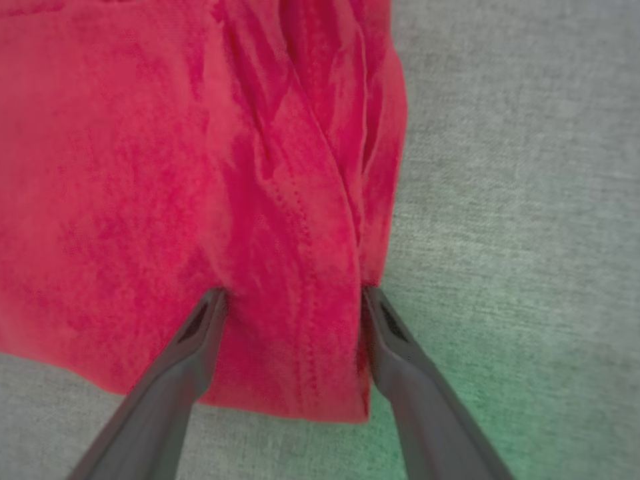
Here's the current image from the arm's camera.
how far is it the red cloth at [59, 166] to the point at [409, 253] 4.6 inches
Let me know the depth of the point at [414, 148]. 3.9 inches
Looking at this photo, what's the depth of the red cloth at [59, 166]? 4.0 inches
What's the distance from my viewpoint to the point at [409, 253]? 3.9 inches
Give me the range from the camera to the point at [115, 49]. 3.9 inches
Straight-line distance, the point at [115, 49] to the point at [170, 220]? 2.4 inches
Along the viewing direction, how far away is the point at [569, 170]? 3.8 inches
